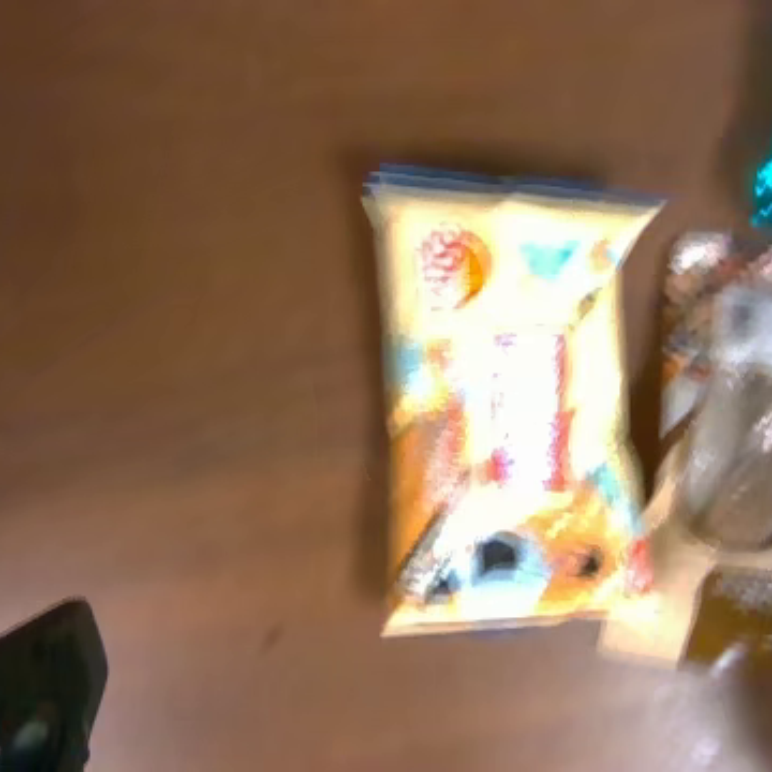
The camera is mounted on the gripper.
Which side of the fingers is the packet near (502, 249) on, and how far over (cm)? -> Right 2.5 centimeters
Distance from the jaw tips to the packet near (502, 249) along the approach axis (cm)? -> Approximately 24.2 centimeters
